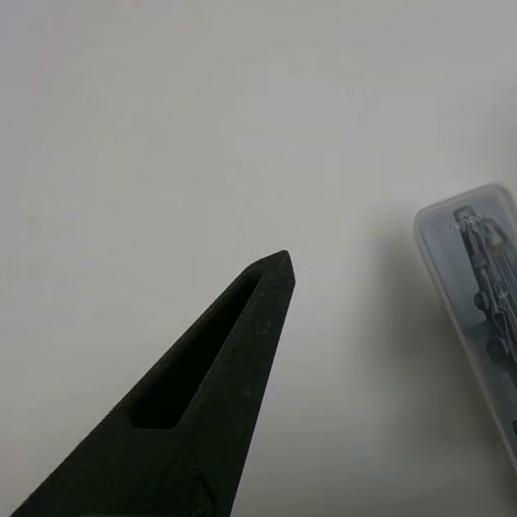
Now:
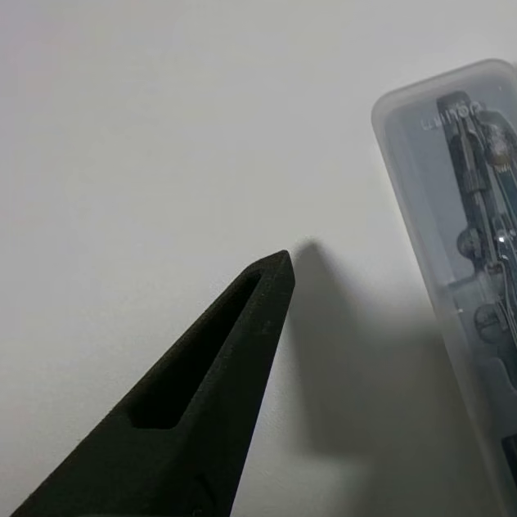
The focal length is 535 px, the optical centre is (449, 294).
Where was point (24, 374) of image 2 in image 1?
hidden
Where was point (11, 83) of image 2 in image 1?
[134, 201]
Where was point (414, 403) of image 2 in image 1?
[440, 411]
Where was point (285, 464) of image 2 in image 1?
[354, 461]
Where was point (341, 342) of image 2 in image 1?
[387, 372]
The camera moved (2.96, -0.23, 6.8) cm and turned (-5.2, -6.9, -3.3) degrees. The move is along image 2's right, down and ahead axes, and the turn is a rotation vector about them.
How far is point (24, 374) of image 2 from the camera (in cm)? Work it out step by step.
In image 1: hidden, so can't triangulate
Depth ~ 14.4 cm
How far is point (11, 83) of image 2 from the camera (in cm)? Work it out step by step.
In image 1: (134, 201)
Lens distortion: small
With the camera's turn undone = (134, 201) rotated by (5.2, 6.9, 3.3) degrees = (217, 142)
Shift in x = 217 - 11 = 206 px
Pixels from centre = 217 - 449 = -232 px
Depth = (focal length * move right - pixels from centre * move ahead) / shift = (535 * 2.96 - (-232) * 6.8) / 206 = (1583.6 - (-1577.6)) / 206 = 3161.2 / 206 = 15.3 cm
